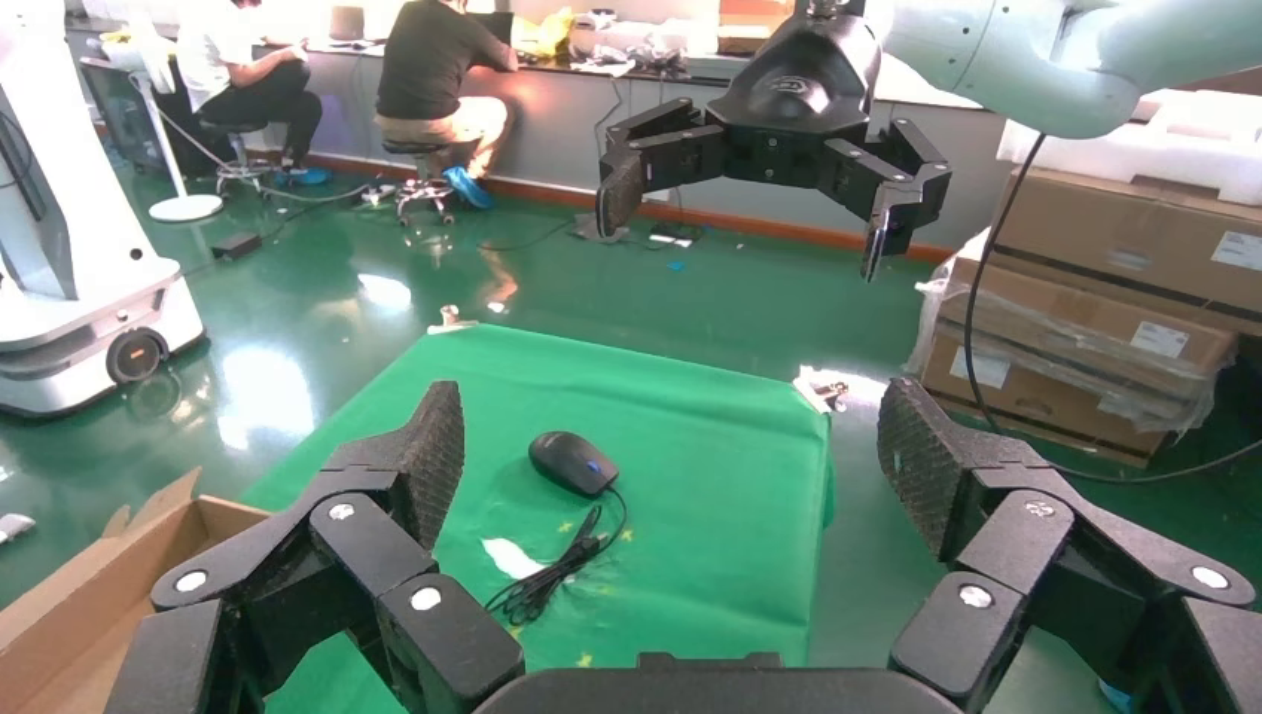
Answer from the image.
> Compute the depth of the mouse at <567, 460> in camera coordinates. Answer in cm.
Maybe 70.5 cm.
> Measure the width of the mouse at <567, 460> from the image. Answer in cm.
5.9 cm wide.
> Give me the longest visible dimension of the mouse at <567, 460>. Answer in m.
It's 0.097 m long.
